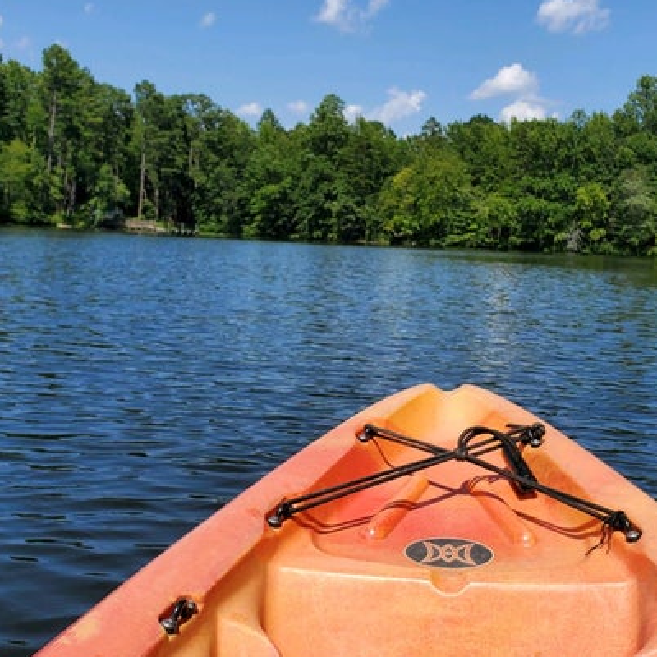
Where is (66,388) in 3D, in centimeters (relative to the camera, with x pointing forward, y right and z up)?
(985, -290, -66)

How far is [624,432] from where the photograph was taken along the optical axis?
363 inches

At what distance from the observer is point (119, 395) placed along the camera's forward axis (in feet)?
31.9

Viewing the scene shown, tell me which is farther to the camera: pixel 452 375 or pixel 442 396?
pixel 452 375

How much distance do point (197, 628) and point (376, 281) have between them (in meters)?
30.4

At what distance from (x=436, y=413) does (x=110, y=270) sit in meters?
26.0

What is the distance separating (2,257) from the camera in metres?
32.1

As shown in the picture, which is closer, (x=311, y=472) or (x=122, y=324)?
(x=311, y=472)

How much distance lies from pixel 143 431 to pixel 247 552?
5.40 metres

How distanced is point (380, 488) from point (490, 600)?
1491 millimetres

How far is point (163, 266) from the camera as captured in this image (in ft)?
115

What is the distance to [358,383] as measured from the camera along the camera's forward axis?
11412mm

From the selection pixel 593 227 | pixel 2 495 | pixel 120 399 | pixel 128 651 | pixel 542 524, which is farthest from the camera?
pixel 593 227

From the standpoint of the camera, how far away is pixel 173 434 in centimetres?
814

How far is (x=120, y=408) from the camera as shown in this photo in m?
9.07

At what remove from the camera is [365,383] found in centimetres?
1143

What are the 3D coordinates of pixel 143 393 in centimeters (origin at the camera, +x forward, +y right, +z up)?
(990, -206, -72)

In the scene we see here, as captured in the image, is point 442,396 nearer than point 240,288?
Yes

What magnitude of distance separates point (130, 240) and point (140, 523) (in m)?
59.0

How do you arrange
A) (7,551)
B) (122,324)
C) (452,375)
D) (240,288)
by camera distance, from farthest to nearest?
(240,288), (122,324), (452,375), (7,551)

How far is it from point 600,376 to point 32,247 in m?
33.8

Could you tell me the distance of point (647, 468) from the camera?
782 centimetres

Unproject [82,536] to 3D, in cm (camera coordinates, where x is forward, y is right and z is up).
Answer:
(548, -151, -128)
